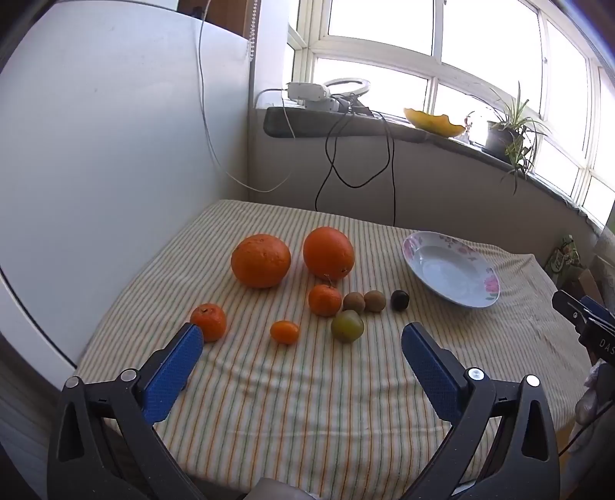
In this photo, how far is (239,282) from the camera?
29.2 centimetres

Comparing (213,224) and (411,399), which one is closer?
(411,399)

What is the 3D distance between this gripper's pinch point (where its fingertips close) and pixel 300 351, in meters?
0.107

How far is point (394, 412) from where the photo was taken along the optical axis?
0.165 metres

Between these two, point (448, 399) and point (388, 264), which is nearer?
point (448, 399)

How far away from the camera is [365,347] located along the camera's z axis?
225 mm

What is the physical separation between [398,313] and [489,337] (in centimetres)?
14.3

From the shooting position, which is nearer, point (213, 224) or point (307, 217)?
point (213, 224)

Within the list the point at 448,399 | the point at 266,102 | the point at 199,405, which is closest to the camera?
the point at 448,399

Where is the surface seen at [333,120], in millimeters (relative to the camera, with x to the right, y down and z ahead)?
(76, -328, 507)

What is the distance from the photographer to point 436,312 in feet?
0.884

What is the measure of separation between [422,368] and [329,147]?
0.561 meters

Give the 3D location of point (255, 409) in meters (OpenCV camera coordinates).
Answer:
(-0.040, 0.130, 0.167)

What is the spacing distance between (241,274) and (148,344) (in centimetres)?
13.6

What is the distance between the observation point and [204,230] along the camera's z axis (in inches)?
14.79

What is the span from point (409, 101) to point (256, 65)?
99.1 centimetres

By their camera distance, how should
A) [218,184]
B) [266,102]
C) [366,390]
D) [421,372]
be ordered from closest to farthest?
[421,372], [366,390], [218,184], [266,102]

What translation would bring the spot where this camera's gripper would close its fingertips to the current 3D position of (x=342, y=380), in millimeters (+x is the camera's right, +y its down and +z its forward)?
(37, 80, 63)

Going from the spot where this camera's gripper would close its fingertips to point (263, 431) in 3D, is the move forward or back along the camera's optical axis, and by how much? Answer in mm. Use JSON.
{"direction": "forward", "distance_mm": 20}

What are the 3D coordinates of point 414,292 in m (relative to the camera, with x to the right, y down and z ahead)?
(0.154, 0.051, 0.297)

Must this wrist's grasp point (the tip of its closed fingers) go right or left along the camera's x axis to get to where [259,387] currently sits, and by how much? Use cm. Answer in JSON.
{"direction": "left", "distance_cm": 3.8}

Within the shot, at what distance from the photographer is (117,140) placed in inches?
7.54

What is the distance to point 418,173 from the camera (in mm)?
539

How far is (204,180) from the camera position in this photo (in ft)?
1.381

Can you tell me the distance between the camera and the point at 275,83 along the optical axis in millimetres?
599

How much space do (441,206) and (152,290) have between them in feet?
2.266

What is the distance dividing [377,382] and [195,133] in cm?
45.5
